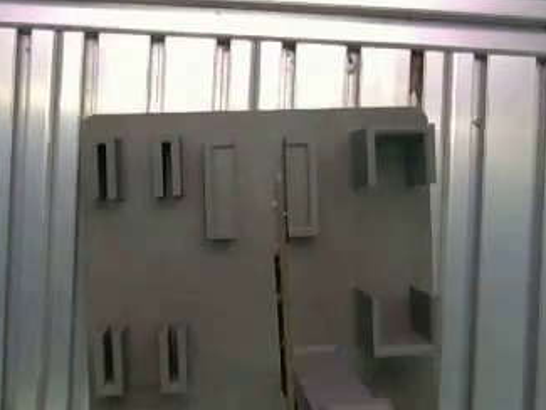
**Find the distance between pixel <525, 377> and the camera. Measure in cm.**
Roughly 41.6 cm from the viewpoint.

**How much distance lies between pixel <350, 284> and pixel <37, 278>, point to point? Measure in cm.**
Roughly 18.7 cm.

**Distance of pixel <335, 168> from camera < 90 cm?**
Yes.

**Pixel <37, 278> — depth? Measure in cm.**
That's 39.4 cm.

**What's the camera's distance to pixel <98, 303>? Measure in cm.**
Approximately 38.8 cm.

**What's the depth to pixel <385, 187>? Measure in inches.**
15.8 in from the camera.

